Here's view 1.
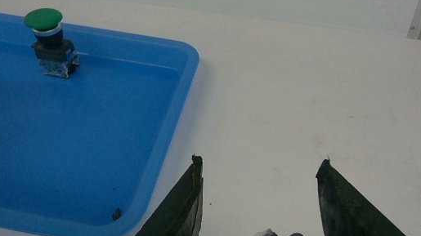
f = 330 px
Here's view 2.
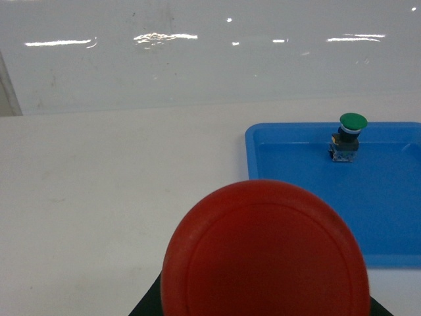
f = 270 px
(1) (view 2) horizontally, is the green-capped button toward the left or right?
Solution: Right
